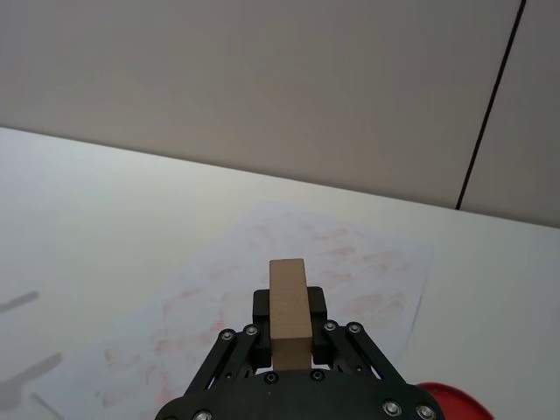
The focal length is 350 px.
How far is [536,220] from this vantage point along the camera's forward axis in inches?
15.96

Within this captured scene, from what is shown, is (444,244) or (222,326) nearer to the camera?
(222,326)

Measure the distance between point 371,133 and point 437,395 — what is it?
29.3 centimetres

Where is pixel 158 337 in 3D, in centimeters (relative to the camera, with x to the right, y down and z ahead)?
(-9.2, 9.8, 26.4)

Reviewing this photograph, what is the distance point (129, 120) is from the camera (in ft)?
1.766

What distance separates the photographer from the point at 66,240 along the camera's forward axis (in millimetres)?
366

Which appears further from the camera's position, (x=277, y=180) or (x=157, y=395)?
(x=277, y=180)

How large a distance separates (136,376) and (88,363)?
0.039 m

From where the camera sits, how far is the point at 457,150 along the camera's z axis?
1.304 feet

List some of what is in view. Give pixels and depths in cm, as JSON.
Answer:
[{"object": "paper", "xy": [350, 254], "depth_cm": 35.1}, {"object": "stamp", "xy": [289, 304], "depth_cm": 15.8}]

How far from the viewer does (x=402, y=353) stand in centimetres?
25.4

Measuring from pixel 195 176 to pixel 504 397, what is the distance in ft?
1.360

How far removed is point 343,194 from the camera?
453mm

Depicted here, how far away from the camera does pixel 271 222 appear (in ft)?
1.304

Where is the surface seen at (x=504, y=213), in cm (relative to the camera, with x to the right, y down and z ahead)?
(27.4, 0.4, 41.5)

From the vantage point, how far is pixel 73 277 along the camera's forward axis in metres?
0.317

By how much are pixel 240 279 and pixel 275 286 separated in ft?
0.523

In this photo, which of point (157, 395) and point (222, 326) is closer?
point (157, 395)
